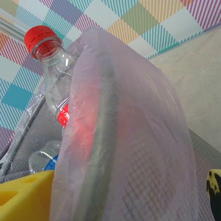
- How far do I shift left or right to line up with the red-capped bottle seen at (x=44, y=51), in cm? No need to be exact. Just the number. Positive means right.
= -7
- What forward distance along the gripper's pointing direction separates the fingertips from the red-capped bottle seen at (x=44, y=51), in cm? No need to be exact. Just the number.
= 9
